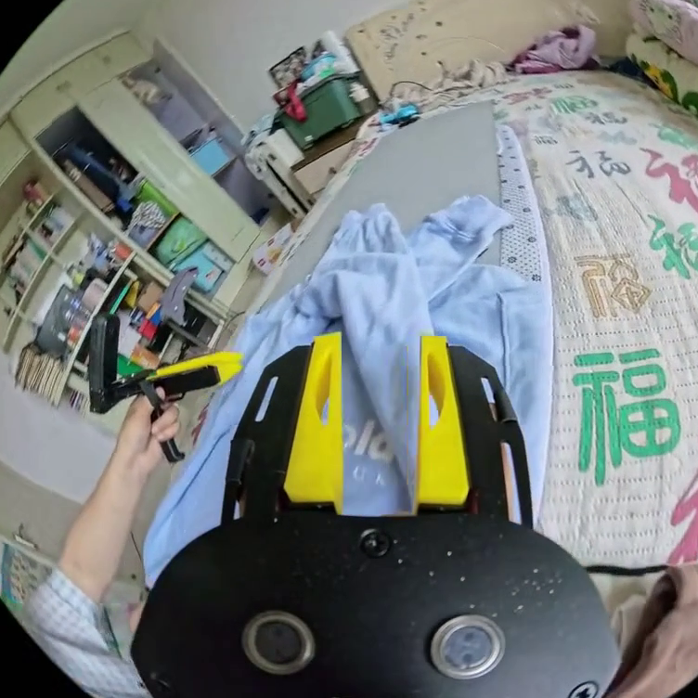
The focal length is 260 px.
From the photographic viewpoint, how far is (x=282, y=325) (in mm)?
664

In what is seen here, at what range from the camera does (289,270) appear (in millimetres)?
878

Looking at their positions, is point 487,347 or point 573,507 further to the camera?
point 487,347

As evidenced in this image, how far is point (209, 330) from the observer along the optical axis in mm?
2961

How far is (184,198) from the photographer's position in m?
2.574

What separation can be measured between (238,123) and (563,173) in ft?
12.220

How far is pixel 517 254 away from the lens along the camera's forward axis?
38.2cm

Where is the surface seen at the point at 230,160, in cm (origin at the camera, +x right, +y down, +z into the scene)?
(-179.2, -268.1, 299.8)

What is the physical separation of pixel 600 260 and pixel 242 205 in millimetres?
4277

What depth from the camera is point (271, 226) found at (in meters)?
3.622

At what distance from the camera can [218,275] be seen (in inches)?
128.18

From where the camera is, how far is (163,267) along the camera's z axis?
256.8cm

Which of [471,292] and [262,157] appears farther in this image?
[262,157]

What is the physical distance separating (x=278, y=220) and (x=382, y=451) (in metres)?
4.129

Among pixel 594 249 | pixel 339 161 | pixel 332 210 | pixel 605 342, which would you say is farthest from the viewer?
pixel 339 161

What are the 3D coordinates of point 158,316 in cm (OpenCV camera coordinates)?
(-228.5, -37.0, 266.0)

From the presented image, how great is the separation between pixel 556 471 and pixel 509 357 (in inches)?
6.11

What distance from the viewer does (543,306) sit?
30.4cm

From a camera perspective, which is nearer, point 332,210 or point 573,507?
point 573,507

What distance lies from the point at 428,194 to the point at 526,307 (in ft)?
1.661

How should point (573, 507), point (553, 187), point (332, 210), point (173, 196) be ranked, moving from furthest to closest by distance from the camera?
point (173, 196), point (332, 210), point (553, 187), point (573, 507)

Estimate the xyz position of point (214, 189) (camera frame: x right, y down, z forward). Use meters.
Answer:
(-1.844, -2.075, 2.867)

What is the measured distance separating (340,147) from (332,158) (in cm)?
13.6
